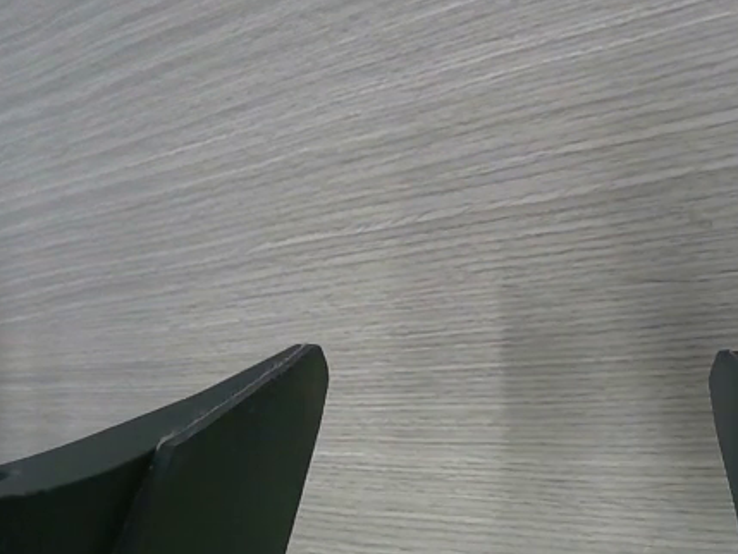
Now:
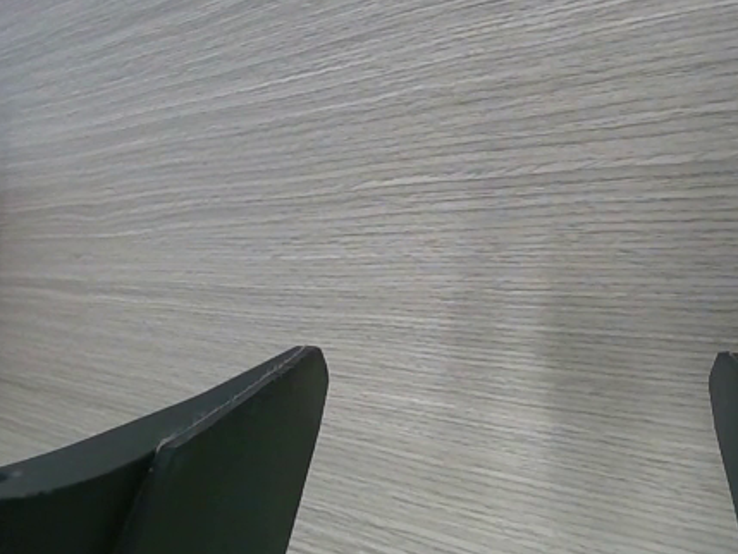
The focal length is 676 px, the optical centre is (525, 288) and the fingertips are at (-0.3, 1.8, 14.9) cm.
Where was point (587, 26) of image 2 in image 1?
[508, 67]
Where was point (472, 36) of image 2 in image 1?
[407, 81]
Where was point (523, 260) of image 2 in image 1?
[463, 289]
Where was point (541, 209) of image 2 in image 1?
[478, 239]
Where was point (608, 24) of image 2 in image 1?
[527, 65]
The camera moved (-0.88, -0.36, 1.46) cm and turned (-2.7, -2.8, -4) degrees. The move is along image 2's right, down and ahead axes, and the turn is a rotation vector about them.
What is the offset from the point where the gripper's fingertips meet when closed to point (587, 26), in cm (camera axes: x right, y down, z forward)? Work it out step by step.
Same point in image 1: (508, 67)
Lens distortion: small
Without the rotation = (508, 67) rotated by (2.7, 2.8, 4) degrees = (558, 32)
Disparity in x = 558 - 587 = -29 px
Pixels from centre = 558 - 525 = 33 px
Depth = (focal length * move right - pixels from centre * move ahead) / disparity = (676 * (-0.88) - 33 * 1.46) / (-29) = (-594.88 - 48.18) / (-29) = -643.06 / (-29) = 22.2 cm
Right of the camera = (x - centre x) * depth / focal length = (587 - 525) * 22.2 / 676 = 2.0 cm
Down from the camera = (y - centre y) * depth / focal length = (26 - 288) * 22.2 / 676 = -8.6 cm
Offset = (right, down, depth) - fingertips = (2.0, -8.6, 22.2) - (-0.3, 1.8, 14.9) = (2.3, -10.4, 7.3) cm
Between the fingers? no
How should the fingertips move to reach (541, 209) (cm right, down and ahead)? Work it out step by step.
Same point in image 1: (478, 239)
Lens distortion: small
Without the rotation = (478, 239) rotated by (2.7, 2.8, 4) degrees = (516, 205)
Disparity in x = 516 - 541 = -25 px
Pixels from centre = 516 - 525 = -9 px
Depth = (focal length * move right - pixels from centre * move ahead) / disparity = (676 * (-0.88) - (-9) * 1.46) / (-25) = (-594.88 - (-13.14)) / (-25) = -581.74 / (-25) = 23.3 cm
Right of the camera = (x - centre x) * depth / focal length = (541 - 525) * 23.3 / 676 = 0.6 cm
Down from the camera = (y - centre y) * depth / focal length = (209 - 288) * 23.3 / 676 = -2.7 cm
Offset = (right, down, depth) - fingertips = (0.6, -2.7, 23.3) - (-0.3, 1.8, 14.9) = (0.9, -4.5, 8.4) cm
Between the fingers? no
